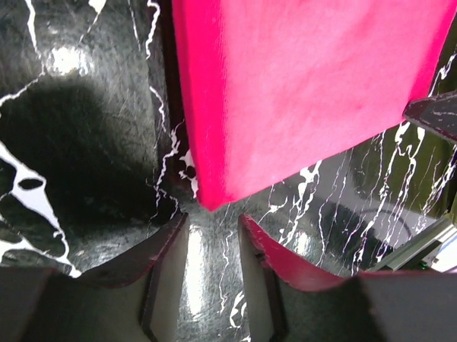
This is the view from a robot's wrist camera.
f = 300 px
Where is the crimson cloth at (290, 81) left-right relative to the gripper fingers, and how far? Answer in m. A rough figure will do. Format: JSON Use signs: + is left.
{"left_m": -0.04}
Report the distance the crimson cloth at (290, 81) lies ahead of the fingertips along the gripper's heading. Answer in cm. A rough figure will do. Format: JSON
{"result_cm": 5}
